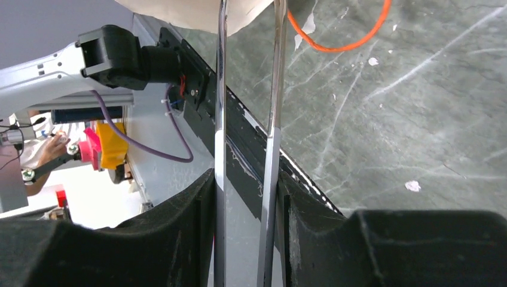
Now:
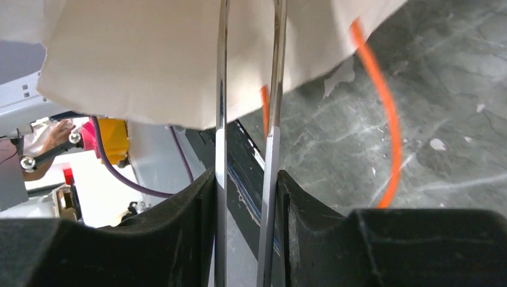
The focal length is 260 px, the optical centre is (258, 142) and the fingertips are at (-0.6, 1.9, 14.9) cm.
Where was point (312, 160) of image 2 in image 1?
[290, 103]
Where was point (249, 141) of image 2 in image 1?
[240, 104]
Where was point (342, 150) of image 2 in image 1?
[311, 88]
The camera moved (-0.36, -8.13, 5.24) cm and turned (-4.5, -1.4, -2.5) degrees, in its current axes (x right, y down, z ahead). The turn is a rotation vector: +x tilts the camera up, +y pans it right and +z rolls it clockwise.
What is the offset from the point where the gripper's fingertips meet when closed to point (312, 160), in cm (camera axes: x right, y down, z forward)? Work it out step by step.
Same point in image 1: (290, 103)
Lens distortion: small
Without the rotation = (290, 103) rotated by (4.5, 1.4, 2.5) degrees = (299, 83)
Shift in y = 83 − 160 = -77 px
Pixels from centre = 83 − 142 = -59 px
Depth = (focal length × move down − pixels from centre × move ahead) ÷ shift = (260 × (-8.13) − (-59) × 5.24) ÷ (-77) = (-2113.8 − (-309.16)) ÷ (-77) = -1804.64 ÷ (-77) = 23.4 cm
Right of the camera = (x − centre x) × depth ÷ focal length = (312 − 258) × 23.4 ÷ 260 = 4.9 cm
Down from the camera = (y − centre y) × depth ÷ focal length = (160 − 142) × 23.4 ÷ 260 = 1.6 cm
From the fingertips = (right, down, depth) − fingertips = (4.9, 1.6, 23.4) − (-0.6, 1.9, 14.9) = (5.5, -0.3, 8.5) cm
Between the fingers? no
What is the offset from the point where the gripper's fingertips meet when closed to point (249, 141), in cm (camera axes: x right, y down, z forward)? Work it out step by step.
Same point in image 1: (240, 104)
Lens distortion: small
Without the rotation = (240, 104) rotated by (4.5, 1.4, 2.5) degrees = (248, 82)
Shift in y = 82 − 141 = -59 px
Pixels from centre = 82 − 142 = -60 px
Depth = (focal length × move down − pixels from centre × move ahead) ÷ shift = (260 × (-8.13) − (-60) × 5.24) ÷ (-59) = (-2113.8 − (-314.4)) ÷ (-59) = -1799.4 ÷ (-59) = 30.5 cm
Right of the camera = (x − centre x) × depth ÷ focal length = (249 − 258) × 30.5 ÷ 260 = -1.1 cm
Down from the camera = (y − centre y) × depth ÷ focal length = (141 − 142) × 30.5 ÷ 260 = -0.1 cm
From the fingertips = (right, down, depth) − fingertips = (-1.1, -0.1, 30.5) − (-0.6, 1.9, 14.9) = (-0.5, -2.0, 15.6) cm
Between the fingers? no
